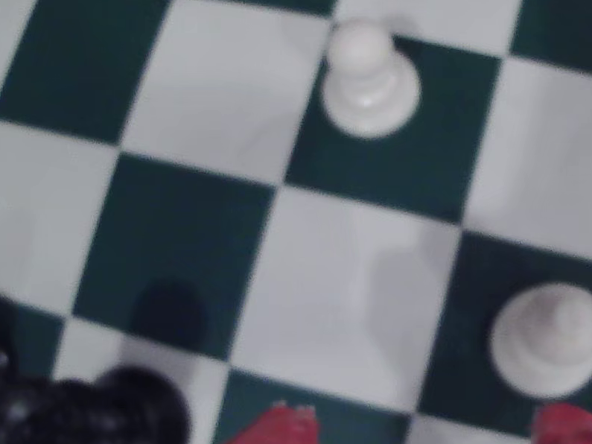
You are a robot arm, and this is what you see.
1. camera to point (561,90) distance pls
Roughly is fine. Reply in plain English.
Point (561,90) has a depth from the camera of 0.18 meters.
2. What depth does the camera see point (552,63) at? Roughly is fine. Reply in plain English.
The z-distance from the camera to point (552,63) is 0.18 meters.
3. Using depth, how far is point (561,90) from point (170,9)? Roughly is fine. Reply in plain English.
The actual distance between point (561,90) and point (170,9) is close to 0.09 meters.
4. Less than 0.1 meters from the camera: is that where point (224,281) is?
no
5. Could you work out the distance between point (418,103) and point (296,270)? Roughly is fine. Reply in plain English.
The direct distance between point (418,103) and point (296,270) works out to 0.04 meters.
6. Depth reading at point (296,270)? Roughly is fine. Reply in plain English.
The range from the camera to point (296,270) is 0.18 meters.
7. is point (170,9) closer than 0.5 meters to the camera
yes
